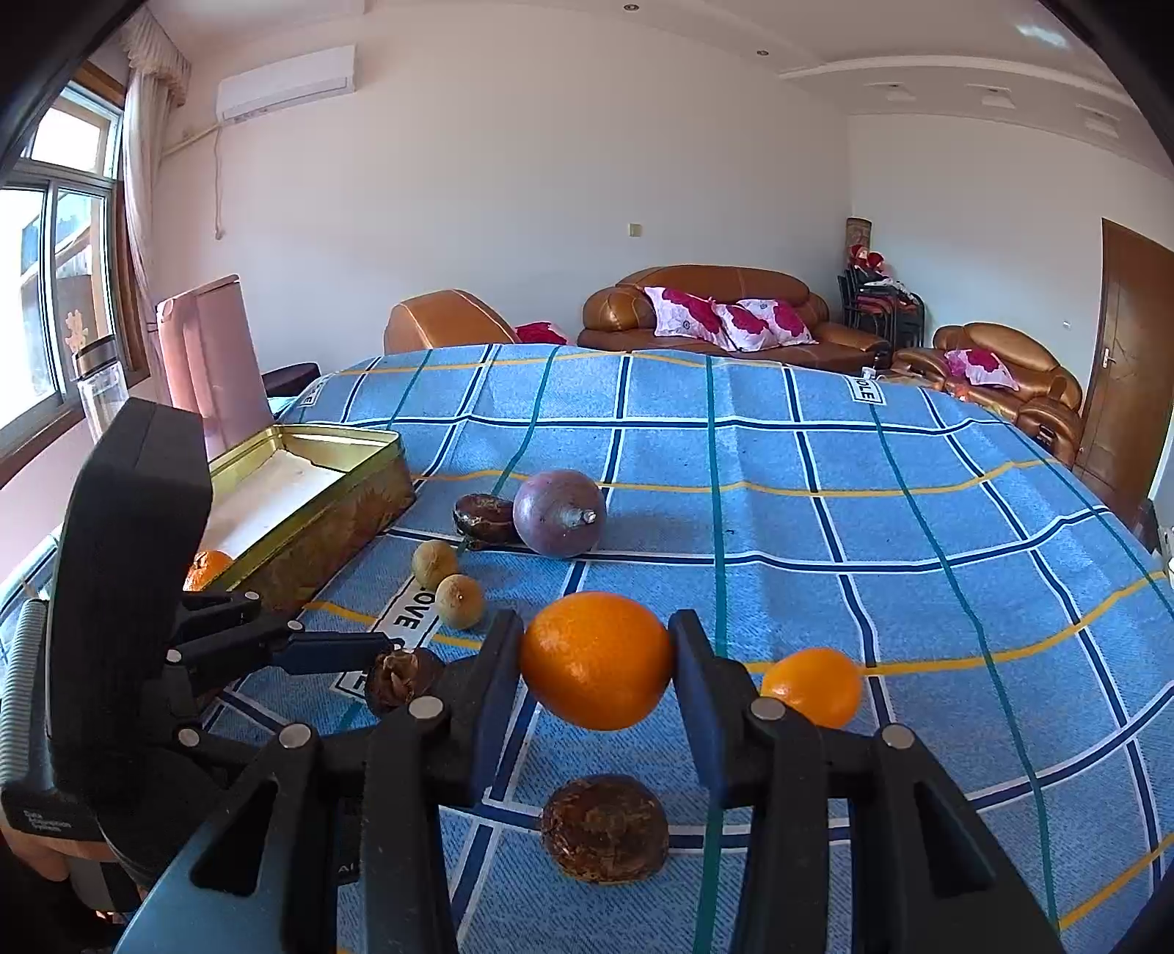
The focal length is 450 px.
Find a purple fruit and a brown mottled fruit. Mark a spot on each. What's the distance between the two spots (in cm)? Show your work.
Purple fruit: at (560, 511), depth ≈ 23.4 cm
Brown mottled fruit: at (605, 829), depth ≈ 10.8 cm
Offset in the image plane ≈ 9.4 cm
Depth offset = 23.4 − 10.8 = 12.6 cm
Straight-line distance = √(offset in the image plane² + depth offset²) = √(9.4² + 12.6²) = 15.7 cm
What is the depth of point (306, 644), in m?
0.146
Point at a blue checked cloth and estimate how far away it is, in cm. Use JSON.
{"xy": [907, 534], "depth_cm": 24.7}
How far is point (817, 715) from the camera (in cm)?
13.8
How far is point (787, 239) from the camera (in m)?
2.994
